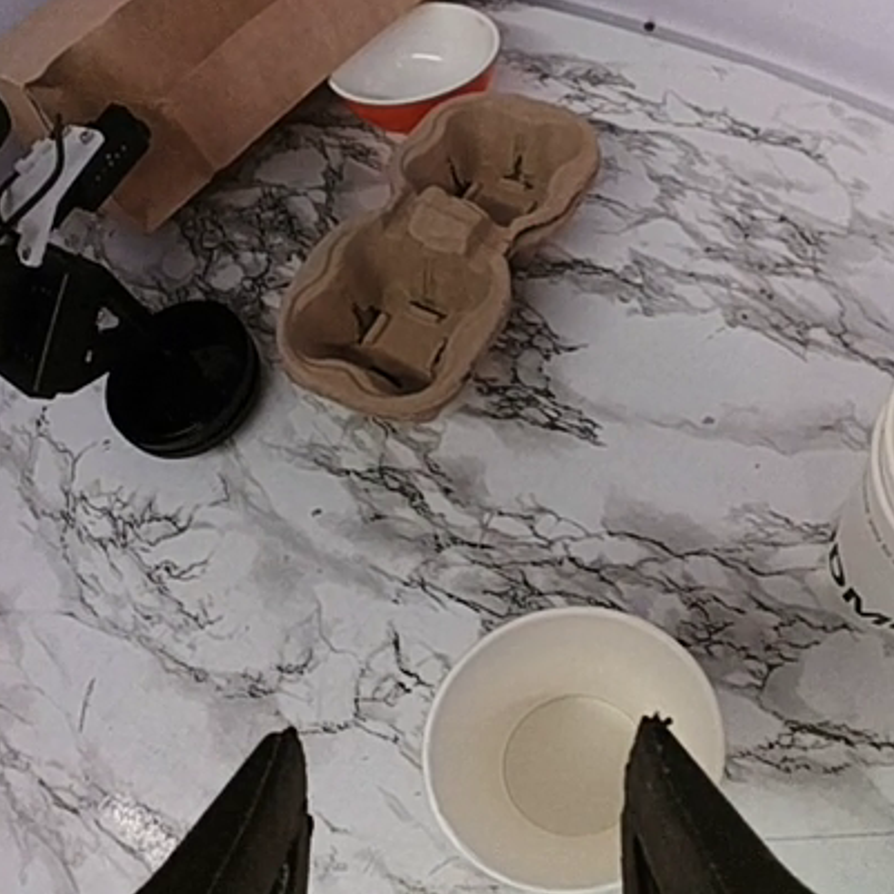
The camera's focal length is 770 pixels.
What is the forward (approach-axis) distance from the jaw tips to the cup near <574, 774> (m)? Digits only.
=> 0.128
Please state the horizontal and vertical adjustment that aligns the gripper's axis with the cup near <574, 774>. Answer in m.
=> 0.049 to the right, 0.190 down
